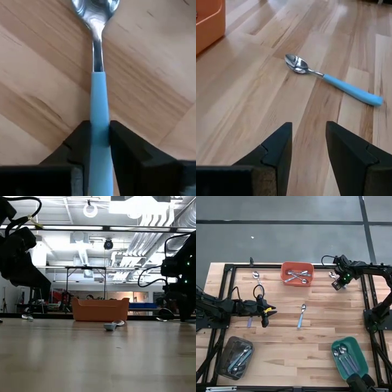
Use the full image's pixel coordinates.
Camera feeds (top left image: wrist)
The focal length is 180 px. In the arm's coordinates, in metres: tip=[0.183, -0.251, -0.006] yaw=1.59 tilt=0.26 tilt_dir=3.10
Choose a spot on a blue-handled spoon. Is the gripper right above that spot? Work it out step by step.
Blue-handled spoon: at (97, 65)
Where the gripper would land: (100, 128)
Offset right in the image ≈ -0.003 m
Offset up in the image ≈ 0.038 m
Image right, in the arm's axes = (cos(yaw), sin(yaw)) = (cos(1.59), sin(1.59)) = (-0.019, 1.000)
Image up, in the arm's axes = (-sin(yaw), cos(yaw)) = (-1.000, -0.019)
Move = offset right × image right + offset up × image up = -0.003 × (-0.019, 1.000) + 0.038 × (-1.000, -0.019) = (-0.038, -0.004) m
Target = tip + move = (0.183, -0.251) + (-0.038, -0.004) = (0.145, -0.255) m
Length of the move = √((-0.038)² + (-0.004)²) = 0.038 m
Lined up (within 0.02 m)? 0.038 ≥ 0.02, so no
